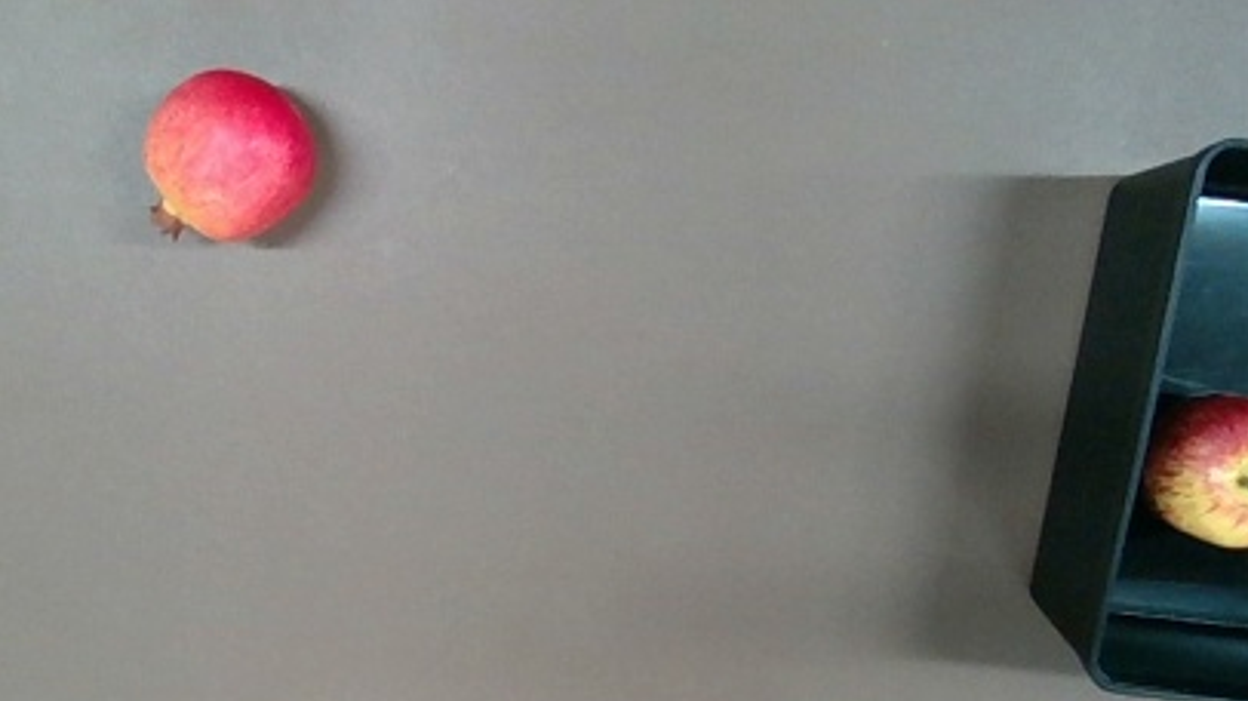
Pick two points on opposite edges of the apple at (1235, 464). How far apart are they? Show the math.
Real size ≈ 7.2 cm
Edges: (1235, 395), (1235, 548)
Size in the image = 548 - 395 = 153 px
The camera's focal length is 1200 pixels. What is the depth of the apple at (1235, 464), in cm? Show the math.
Distance from the camera = focal length · real size / size in the image = 1200 · 7.2 / 153 = 56.5 cm
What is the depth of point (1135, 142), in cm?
58.0
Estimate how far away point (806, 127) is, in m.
0.588
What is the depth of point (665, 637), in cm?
65.1
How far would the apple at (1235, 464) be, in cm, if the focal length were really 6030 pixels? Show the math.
Distance from the camera = focal length · real size / size in the image = 6030 · 7.2 / 153 = 283.8 cm
